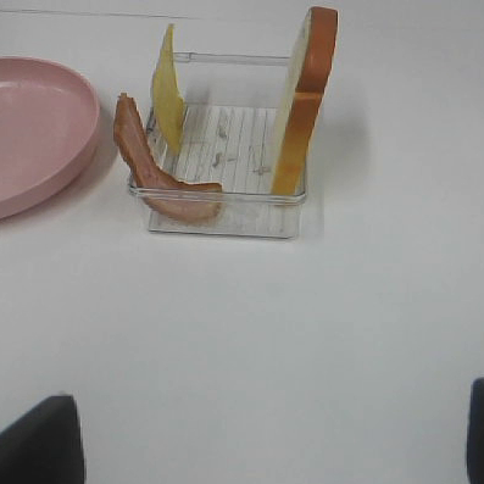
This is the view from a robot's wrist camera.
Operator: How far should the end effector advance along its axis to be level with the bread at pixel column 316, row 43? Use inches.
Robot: Around 13.8 in.
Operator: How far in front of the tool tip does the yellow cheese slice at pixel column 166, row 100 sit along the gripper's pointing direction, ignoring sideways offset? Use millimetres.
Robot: Around 442 mm.
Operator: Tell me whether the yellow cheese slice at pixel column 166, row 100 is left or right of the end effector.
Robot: Left.
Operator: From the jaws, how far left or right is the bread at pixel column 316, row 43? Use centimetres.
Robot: Right 4.2 cm.
